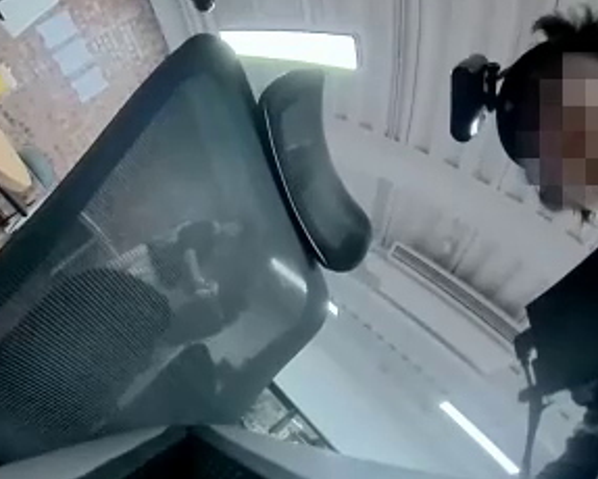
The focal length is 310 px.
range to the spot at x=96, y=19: 6.2 ft
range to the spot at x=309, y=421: 12.3 ft
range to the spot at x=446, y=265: 9.6 ft
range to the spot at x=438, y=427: 12.1 ft
